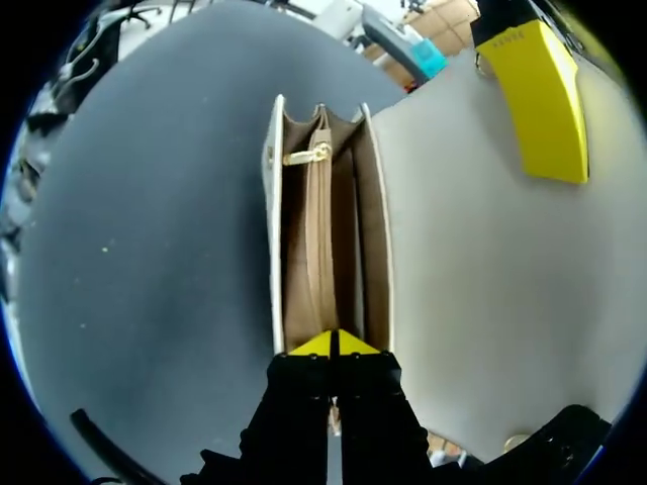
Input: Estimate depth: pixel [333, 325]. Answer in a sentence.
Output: It's 11.1 cm away.
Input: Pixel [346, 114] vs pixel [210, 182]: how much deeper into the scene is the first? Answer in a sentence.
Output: Depth difference is 13.6 cm.
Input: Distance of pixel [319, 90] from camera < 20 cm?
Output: No
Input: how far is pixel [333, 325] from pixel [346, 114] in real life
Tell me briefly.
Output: Roughly 34.1 cm in a straight line.
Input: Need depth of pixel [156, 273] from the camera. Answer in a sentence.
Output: It's about 13.7 cm away.
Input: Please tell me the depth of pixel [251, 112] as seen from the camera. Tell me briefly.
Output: 20.9 cm.
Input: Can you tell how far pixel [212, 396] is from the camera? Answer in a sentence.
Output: The camera is 14.5 cm from pixel [212, 396].
